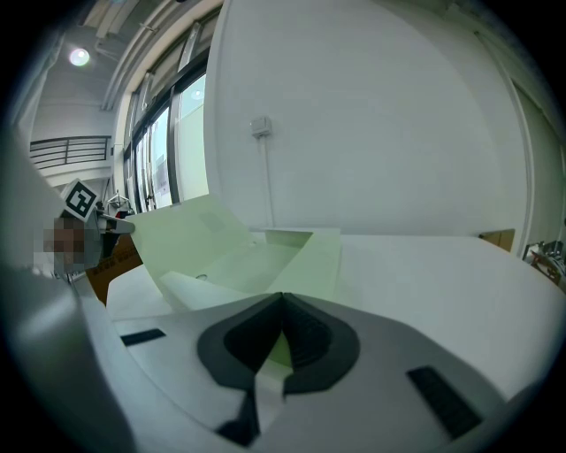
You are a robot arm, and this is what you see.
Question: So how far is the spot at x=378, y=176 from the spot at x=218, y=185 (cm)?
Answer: around 76.5 cm

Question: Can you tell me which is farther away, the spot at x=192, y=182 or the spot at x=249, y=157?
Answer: the spot at x=192, y=182

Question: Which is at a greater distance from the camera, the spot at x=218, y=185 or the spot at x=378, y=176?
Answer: the spot at x=218, y=185

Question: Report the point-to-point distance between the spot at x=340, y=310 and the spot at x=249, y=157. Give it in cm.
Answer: around 68.3 cm

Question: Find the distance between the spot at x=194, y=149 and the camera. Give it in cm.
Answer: around 109.5 cm

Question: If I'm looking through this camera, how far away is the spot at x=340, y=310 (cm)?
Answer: around 7.5 cm

